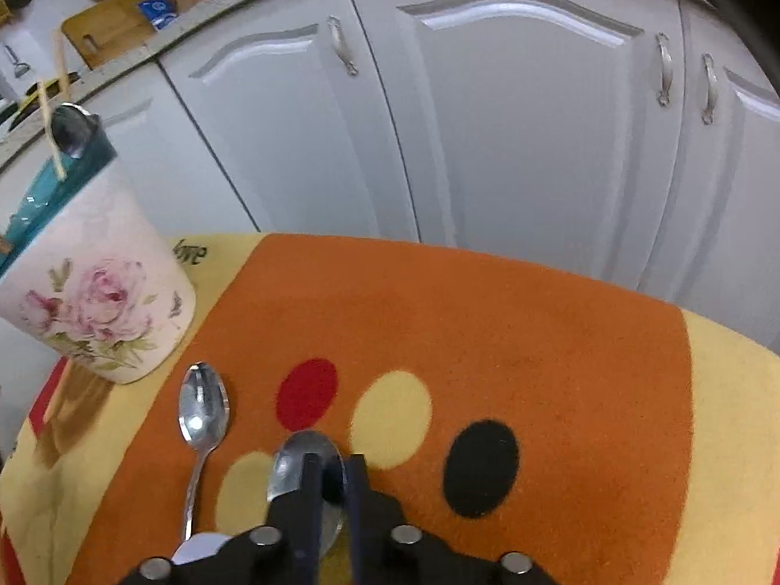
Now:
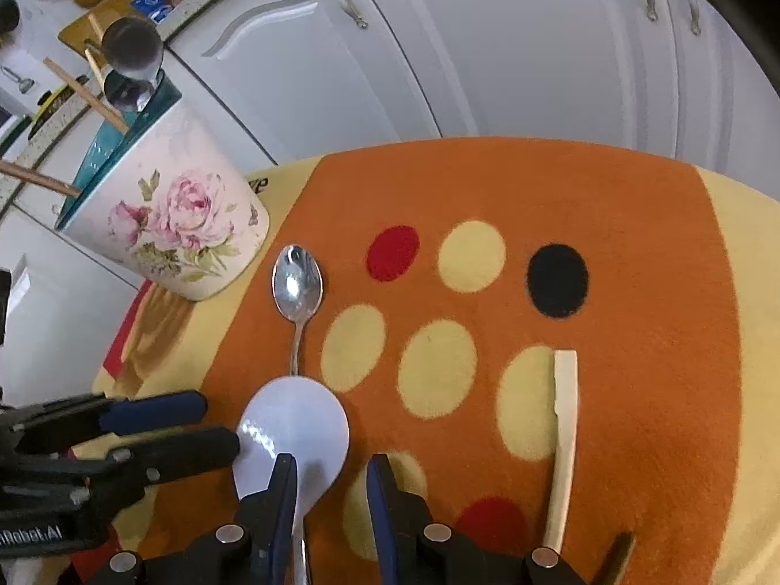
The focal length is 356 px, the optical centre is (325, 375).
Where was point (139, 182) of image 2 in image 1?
[48, 272]
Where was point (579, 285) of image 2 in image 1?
[504, 483]
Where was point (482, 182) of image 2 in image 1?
[426, 316]
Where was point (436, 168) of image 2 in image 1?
[379, 286]
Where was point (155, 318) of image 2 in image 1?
[77, 386]
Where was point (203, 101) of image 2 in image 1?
[180, 127]
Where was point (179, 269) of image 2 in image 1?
[93, 358]
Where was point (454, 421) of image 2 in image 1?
out of view
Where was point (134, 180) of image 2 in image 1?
[43, 269]
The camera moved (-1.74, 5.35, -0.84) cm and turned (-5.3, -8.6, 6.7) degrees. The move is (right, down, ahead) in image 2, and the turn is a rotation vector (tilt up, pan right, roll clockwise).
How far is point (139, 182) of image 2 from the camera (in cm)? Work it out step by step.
Match in image 1: (48, 272)
Lens distortion: too large to triangulate
Depth ~ 14.5 cm
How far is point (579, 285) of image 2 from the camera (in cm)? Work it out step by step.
Match in image 1: (504, 483)
Lens distortion: too large to triangulate
Depth ~ 10.9 cm
